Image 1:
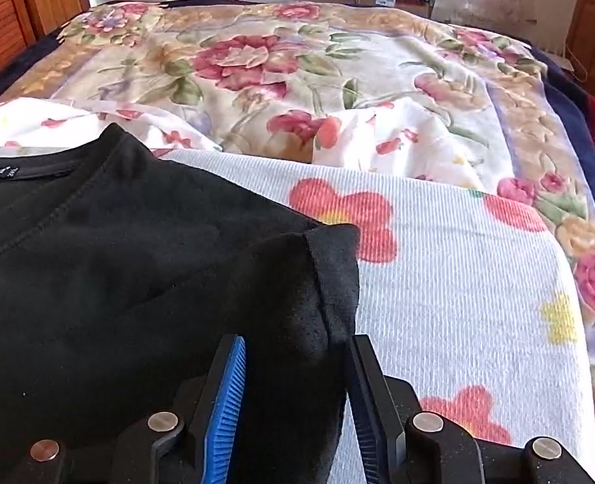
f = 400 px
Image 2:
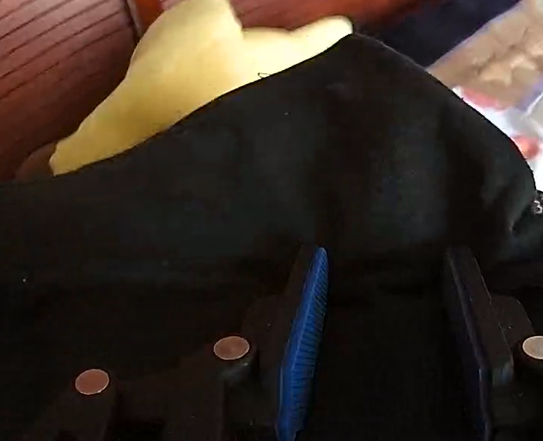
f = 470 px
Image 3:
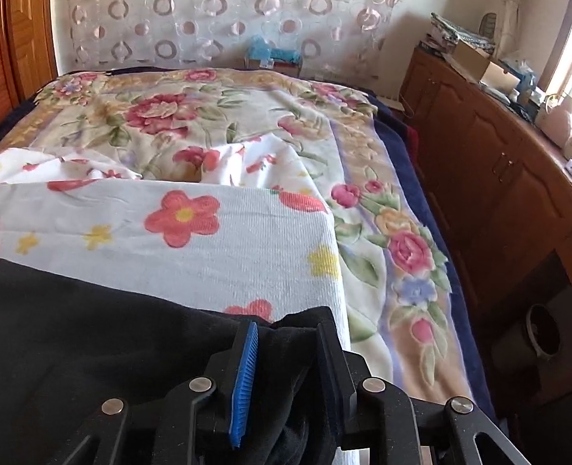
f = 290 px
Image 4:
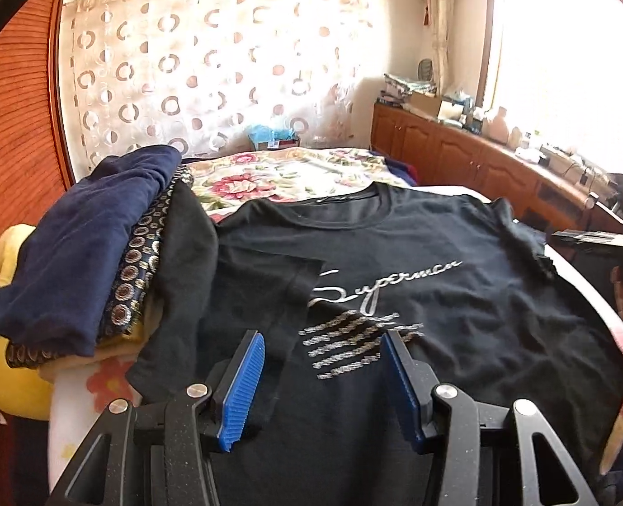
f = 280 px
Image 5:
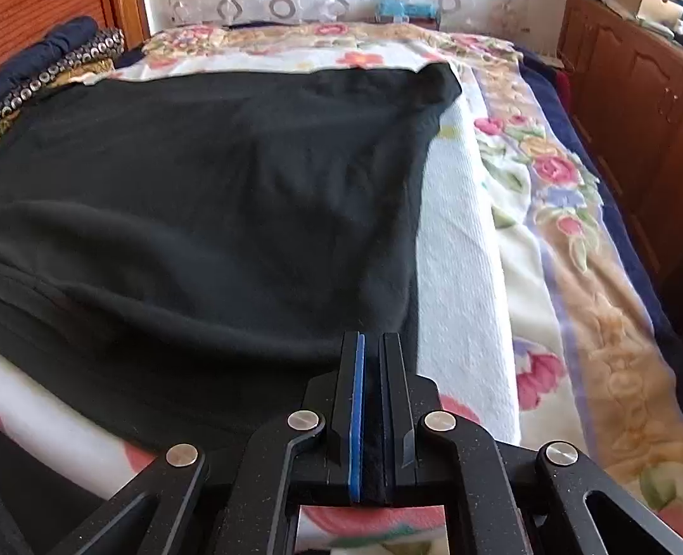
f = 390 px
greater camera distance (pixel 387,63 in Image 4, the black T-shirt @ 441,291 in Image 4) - pixel 387,63 in Image 4
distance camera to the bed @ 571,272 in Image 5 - 51 cm
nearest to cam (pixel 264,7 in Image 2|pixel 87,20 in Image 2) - pixel 87,20 in Image 2
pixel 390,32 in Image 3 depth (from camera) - 139 cm
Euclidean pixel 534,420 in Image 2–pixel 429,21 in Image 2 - 80 cm
